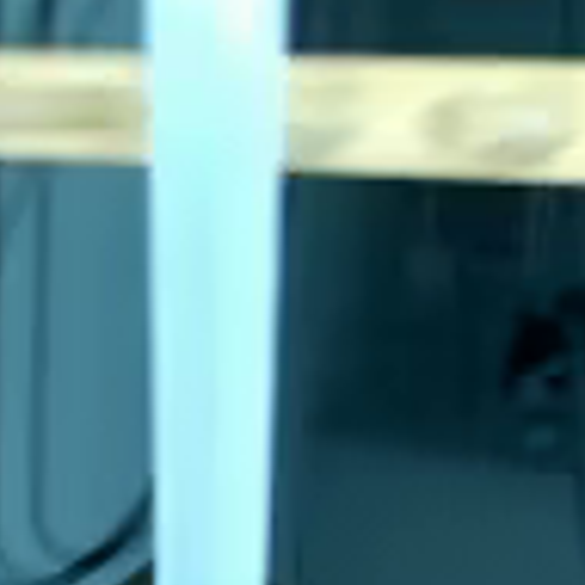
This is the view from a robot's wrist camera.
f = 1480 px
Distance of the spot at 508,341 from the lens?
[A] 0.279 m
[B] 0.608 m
A
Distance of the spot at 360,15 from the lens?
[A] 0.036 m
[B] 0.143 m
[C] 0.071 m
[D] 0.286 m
D
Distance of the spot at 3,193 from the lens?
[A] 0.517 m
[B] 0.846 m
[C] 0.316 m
C
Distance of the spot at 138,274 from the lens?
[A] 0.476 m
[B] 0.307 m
B
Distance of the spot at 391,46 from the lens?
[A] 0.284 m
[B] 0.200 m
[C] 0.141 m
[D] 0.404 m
A
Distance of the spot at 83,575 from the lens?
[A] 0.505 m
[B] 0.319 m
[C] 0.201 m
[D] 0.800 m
B
